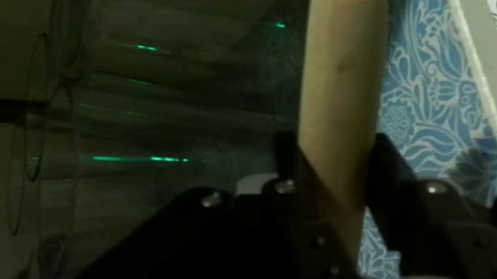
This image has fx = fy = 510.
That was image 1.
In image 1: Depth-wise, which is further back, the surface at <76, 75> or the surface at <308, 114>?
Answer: surface at <76, 75>
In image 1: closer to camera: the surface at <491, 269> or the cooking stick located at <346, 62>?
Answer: surface at <491, 269>
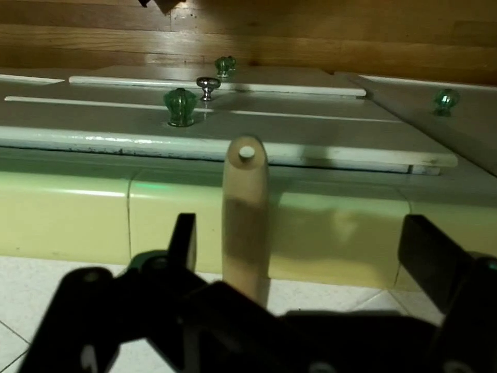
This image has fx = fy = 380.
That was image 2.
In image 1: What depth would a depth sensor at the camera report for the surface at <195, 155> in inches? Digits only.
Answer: 9.3
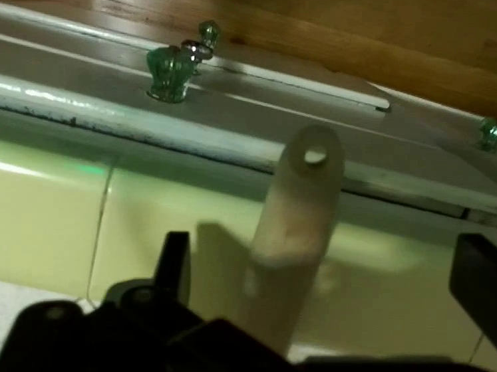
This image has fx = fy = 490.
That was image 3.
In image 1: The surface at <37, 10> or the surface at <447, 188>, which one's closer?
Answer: surface at <447, 188>
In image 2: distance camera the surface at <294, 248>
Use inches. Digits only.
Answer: 8.6
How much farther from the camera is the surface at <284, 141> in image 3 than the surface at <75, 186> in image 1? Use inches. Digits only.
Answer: 3.7
